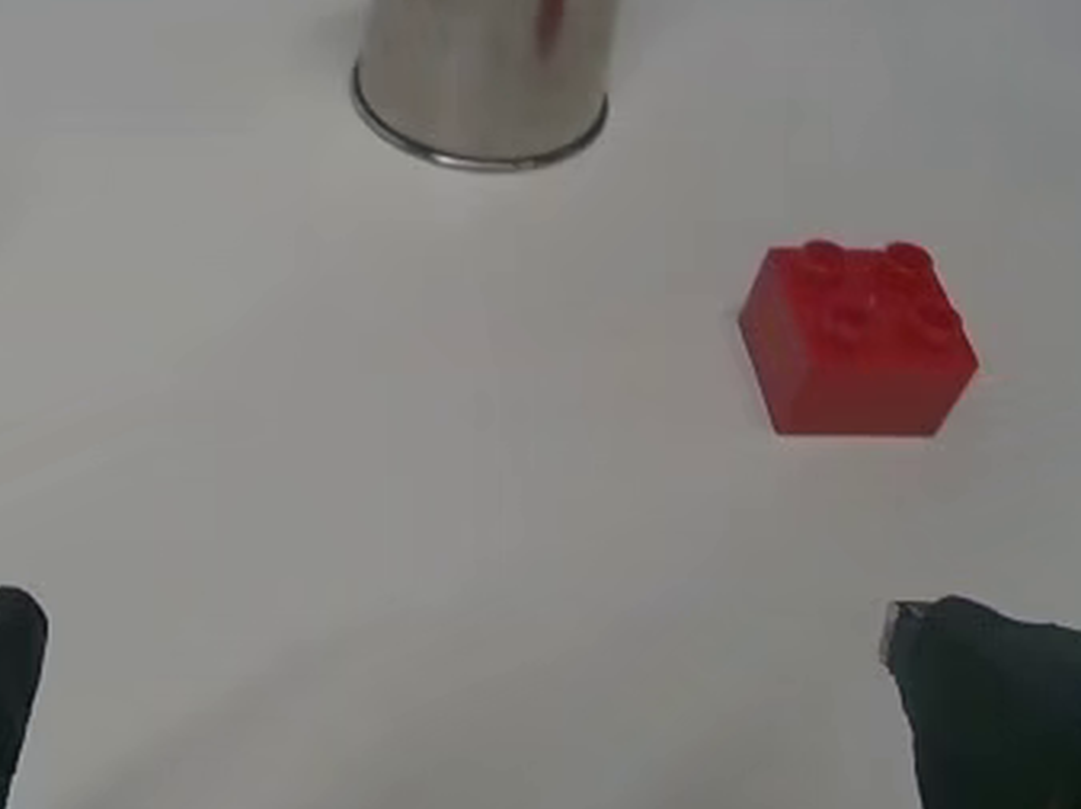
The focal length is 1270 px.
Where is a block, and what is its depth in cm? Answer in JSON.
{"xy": [858, 334], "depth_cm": 21.7}
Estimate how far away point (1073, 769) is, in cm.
7.3
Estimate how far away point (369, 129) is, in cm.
28.1
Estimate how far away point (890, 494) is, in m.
0.221
